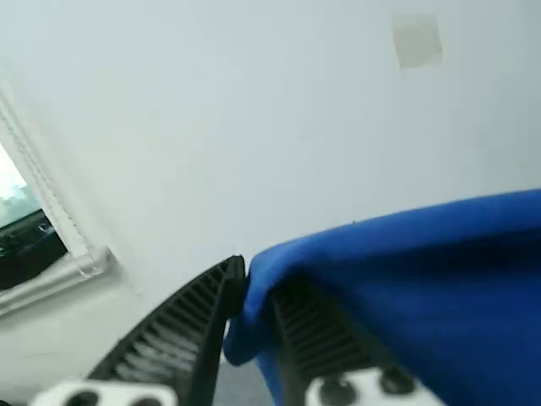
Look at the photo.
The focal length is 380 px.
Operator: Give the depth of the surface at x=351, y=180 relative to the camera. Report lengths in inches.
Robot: About 22.8 in
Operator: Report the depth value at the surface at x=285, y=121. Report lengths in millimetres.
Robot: About 556 mm
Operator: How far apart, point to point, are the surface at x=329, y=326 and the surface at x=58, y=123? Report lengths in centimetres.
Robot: About 57.3 cm
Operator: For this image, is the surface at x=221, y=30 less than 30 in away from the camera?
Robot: Yes
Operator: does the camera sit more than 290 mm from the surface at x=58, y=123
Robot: Yes
